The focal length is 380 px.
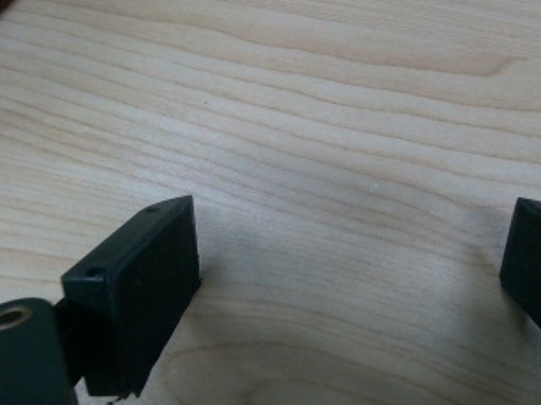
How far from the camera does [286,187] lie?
4.45 inches

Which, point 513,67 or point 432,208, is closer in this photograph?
point 432,208

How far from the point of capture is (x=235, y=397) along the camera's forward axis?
3.51 inches

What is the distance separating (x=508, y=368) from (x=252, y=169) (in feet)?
0.279

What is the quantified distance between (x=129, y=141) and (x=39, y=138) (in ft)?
0.098

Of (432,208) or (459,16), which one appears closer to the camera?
(432,208)

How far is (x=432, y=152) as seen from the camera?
0.372 feet

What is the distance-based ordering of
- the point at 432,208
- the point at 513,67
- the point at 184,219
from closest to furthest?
the point at 184,219 → the point at 432,208 → the point at 513,67

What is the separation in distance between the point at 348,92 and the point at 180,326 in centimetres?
8.9

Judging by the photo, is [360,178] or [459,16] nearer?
[360,178]

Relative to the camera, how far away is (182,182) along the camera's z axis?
0.118 meters

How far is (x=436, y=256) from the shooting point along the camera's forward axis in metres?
0.099

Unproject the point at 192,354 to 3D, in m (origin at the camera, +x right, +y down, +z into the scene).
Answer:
(-0.018, 0.037, 0.095)

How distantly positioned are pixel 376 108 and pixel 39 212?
4.22 inches

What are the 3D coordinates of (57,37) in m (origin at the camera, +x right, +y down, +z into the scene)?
(-0.080, -0.063, 0.154)

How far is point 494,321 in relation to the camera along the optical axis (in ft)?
0.293

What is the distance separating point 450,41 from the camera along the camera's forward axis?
5.30 inches

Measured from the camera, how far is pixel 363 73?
0.431ft

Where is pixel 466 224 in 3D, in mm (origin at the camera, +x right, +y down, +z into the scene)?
(55, 6, 102)

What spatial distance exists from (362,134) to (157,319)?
8.0cm

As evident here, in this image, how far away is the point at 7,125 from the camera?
0.135m

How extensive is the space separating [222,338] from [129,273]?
0.040 meters

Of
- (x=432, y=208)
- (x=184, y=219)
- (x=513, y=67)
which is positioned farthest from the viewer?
(x=513, y=67)
